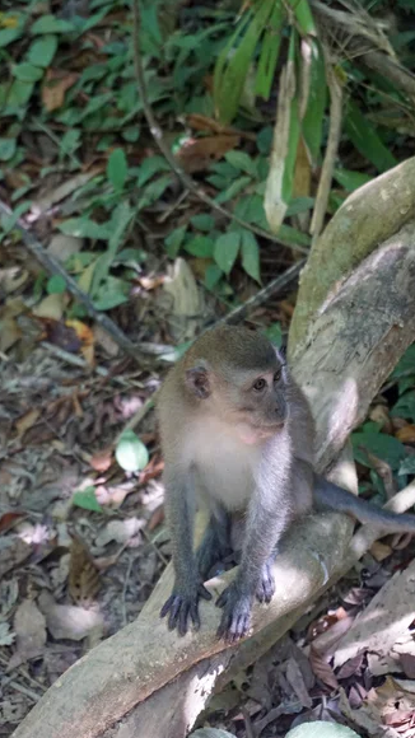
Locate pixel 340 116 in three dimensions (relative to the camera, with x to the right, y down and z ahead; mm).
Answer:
(690, -1310, 4783)

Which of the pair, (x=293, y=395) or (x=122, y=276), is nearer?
(x=293, y=395)

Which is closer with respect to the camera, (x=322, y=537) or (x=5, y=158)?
(x=322, y=537)

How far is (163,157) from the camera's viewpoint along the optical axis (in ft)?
21.1

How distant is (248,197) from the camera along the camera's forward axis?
5783 millimetres

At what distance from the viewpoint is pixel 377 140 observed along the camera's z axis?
17.3 ft

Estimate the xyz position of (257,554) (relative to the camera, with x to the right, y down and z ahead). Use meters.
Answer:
(0.18, 0.64, 3.22)

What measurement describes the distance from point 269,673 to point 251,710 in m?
0.20

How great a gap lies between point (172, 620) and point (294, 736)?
0.54 meters

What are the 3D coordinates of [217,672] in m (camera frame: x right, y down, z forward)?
(0.03, 1.04, 3.17)

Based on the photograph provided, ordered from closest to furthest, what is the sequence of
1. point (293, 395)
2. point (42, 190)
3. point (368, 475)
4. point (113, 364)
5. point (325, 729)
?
1. point (325, 729)
2. point (293, 395)
3. point (368, 475)
4. point (113, 364)
5. point (42, 190)

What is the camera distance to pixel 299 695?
3780mm

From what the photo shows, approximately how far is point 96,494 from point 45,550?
17.9 inches

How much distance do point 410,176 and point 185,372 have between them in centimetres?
166

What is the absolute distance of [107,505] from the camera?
195 inches

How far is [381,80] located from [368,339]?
7.53ft

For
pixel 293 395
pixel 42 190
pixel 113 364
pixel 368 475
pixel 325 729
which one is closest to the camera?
pixel 325 729

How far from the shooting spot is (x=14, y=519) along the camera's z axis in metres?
4.91

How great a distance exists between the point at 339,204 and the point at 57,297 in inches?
78.0

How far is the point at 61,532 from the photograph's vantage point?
4.84 metres

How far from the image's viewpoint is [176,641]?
296cm

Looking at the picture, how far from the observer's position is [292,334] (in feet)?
15.4

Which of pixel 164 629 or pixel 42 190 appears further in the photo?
pixel 42 190
